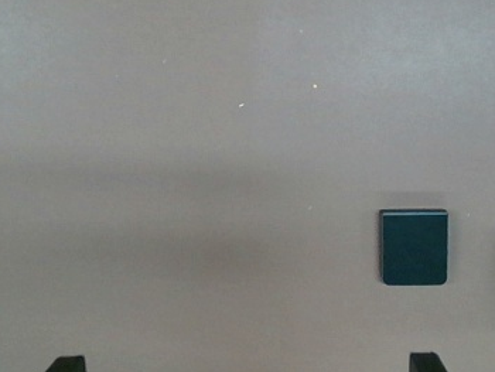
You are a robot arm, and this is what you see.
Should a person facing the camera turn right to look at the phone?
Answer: no
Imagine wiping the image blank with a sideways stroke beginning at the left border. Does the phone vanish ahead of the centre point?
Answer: no
